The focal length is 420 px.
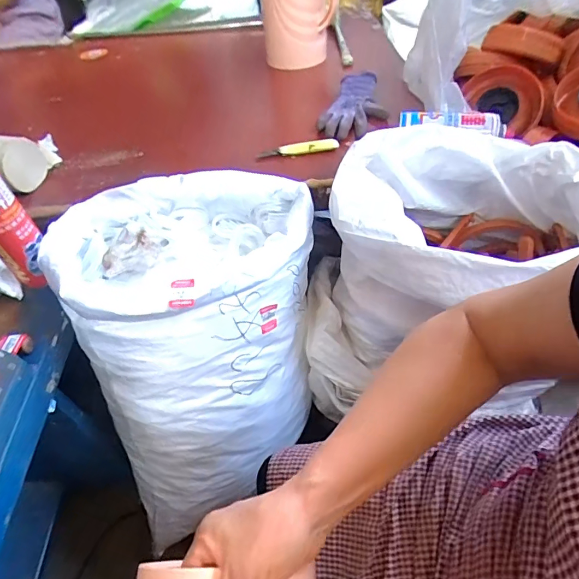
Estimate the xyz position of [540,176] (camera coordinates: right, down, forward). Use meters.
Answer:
(0.329, -0.148, 0.550)

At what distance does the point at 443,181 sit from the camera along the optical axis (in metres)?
0.607

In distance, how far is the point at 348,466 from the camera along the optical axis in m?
0.317

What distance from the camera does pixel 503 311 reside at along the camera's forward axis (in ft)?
1.073

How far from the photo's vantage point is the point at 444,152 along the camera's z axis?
563 millimetres

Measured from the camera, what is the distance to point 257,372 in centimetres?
62.4

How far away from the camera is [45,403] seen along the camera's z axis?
527 mm

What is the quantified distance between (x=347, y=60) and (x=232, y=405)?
58.7 cm

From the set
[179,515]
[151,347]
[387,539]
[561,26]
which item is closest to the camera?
[387,539]

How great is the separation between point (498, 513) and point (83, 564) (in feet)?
2.574

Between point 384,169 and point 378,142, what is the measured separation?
0.152ft

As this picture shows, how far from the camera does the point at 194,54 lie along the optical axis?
0.931m

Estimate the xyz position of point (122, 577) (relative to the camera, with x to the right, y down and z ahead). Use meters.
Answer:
(-0.324, 0.559, 0.814)

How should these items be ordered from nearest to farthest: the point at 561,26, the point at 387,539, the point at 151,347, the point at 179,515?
the point at 387,539 → the point at 151,347 → the point at 561,26 → the point at 179,515

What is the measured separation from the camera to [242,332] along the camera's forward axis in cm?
57.3

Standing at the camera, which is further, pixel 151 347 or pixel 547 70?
pixel 547 70

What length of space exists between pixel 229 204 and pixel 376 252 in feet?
0.817

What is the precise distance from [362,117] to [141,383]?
0.527 meters

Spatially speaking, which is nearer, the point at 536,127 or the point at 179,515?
the point at 536,127

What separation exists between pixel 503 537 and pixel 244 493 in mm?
490

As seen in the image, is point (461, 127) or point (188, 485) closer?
point (461, 127)

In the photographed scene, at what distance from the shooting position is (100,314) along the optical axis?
0.497 m

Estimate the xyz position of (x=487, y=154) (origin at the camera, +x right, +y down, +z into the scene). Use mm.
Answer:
(272, -185, 576)
